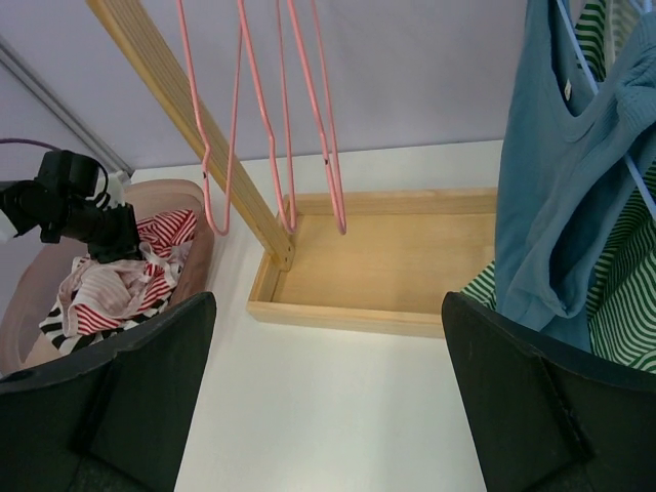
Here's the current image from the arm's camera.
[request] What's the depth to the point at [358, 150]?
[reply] Around 84.2 centimeters.
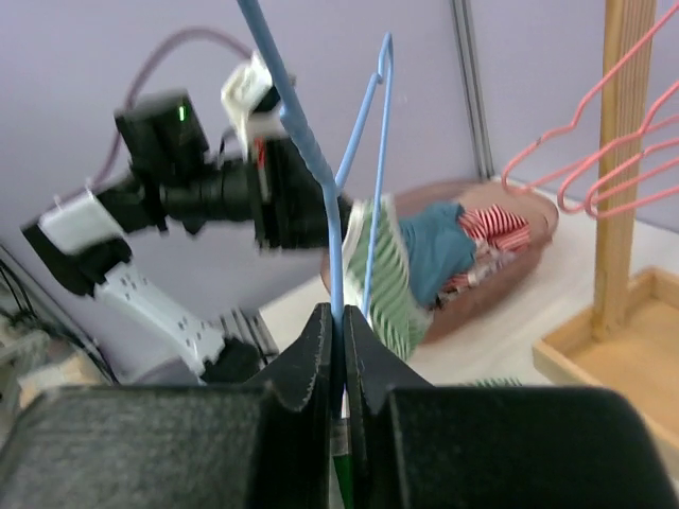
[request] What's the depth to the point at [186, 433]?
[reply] Around 3.2 centimeters.
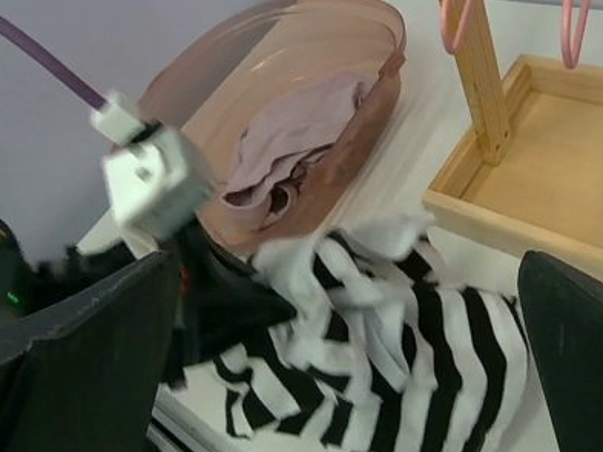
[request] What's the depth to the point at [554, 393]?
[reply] Around 12.3 centimeters.
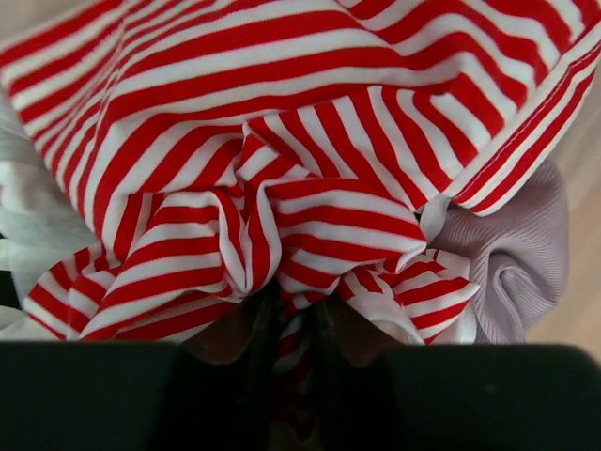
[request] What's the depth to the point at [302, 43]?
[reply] Around 11.2 centimeters.
